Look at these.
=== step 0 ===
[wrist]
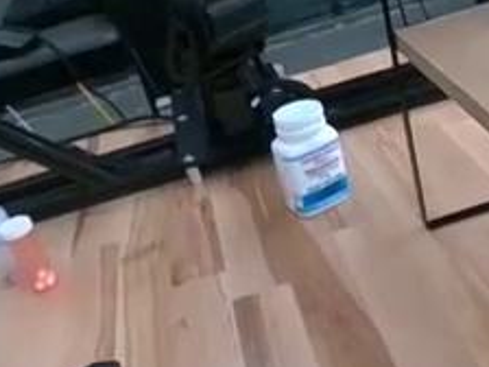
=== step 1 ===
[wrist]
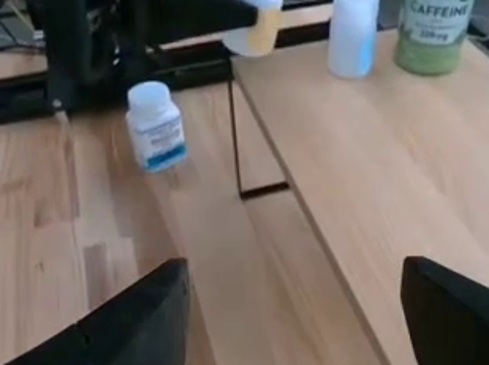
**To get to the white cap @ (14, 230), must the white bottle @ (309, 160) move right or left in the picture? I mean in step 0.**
Left

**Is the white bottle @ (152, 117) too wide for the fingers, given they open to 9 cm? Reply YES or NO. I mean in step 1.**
NO

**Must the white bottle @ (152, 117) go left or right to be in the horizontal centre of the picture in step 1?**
Right

